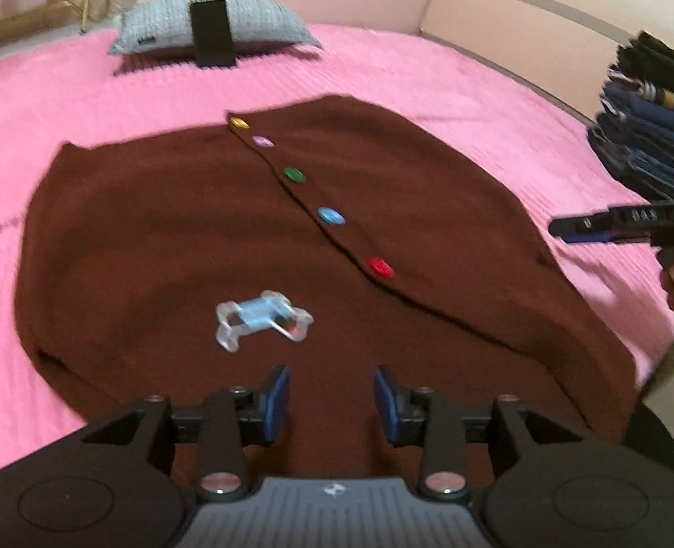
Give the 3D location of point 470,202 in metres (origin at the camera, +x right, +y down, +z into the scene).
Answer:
(0.138, -0.074, 0.376)

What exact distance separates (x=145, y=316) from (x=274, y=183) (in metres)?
0.167

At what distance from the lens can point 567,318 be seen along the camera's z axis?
0.261m

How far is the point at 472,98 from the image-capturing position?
0.747m

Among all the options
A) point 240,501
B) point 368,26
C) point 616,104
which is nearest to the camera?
point 240,501

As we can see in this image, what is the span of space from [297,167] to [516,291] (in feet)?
0.743

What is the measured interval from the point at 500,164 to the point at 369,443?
453 mm

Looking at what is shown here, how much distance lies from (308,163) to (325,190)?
44 millimetres

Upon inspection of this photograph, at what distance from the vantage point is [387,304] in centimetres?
26.3

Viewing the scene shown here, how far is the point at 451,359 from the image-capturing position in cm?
24.0

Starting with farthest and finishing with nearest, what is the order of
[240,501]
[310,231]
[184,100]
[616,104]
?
[616,104] > [184,100] > [310,231] > [240,501]

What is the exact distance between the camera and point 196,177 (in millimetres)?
311

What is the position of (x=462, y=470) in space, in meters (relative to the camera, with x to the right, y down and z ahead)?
(0.024, 0.037, 0.064)

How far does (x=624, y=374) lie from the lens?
0.230 metres

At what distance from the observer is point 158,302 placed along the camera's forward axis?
233mm

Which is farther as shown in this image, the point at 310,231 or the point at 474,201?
the point at 474,201

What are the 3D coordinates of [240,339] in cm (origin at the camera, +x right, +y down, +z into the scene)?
(-5.8, 3.9, 22.4)

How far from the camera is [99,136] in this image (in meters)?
0.390

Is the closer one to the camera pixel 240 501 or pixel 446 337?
pixel 240 501

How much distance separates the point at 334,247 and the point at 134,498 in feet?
0.811

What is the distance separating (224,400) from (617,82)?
3.314 feet

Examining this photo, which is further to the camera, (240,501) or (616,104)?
(616,104)

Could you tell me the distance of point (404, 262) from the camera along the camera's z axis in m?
0.295
